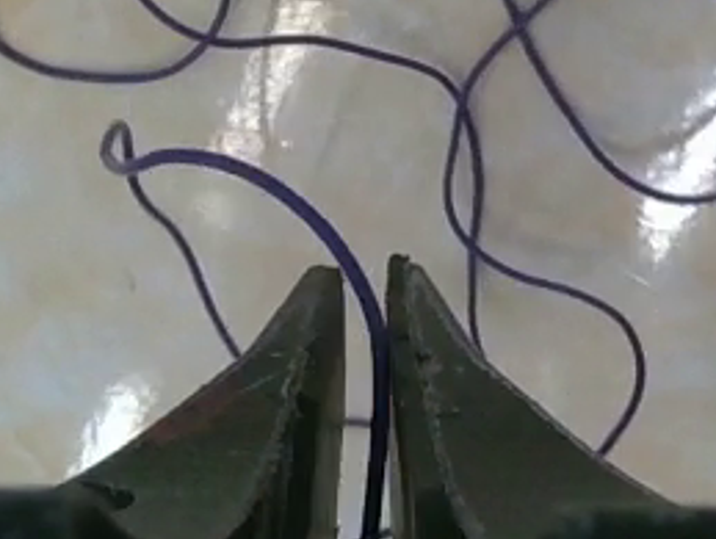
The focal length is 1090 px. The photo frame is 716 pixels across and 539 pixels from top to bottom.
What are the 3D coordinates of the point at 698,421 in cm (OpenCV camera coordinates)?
(7.7, 3.4, 24.8)

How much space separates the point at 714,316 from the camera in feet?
0.77

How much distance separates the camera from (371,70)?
0.23m

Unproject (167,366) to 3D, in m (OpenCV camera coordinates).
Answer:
(-0.046, 0.023, 0.267)

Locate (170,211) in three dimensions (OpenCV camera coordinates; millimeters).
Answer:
(-43, -14, 249)

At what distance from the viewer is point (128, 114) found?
240 mm

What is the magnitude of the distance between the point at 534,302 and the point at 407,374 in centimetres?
13.8

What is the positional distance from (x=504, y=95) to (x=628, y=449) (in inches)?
3.53

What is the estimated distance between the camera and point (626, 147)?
0.22 m

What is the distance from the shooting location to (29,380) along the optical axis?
0.907ft

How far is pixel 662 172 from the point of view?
224mm

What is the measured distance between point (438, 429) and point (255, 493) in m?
0.02

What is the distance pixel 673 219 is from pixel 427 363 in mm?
137

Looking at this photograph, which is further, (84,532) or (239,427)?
(239,427)

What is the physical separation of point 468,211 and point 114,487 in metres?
0.17

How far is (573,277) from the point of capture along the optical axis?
0.24 m

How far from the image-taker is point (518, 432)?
0.09 metres

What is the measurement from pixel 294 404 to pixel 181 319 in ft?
0.55

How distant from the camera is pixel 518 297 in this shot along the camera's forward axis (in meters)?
0.24
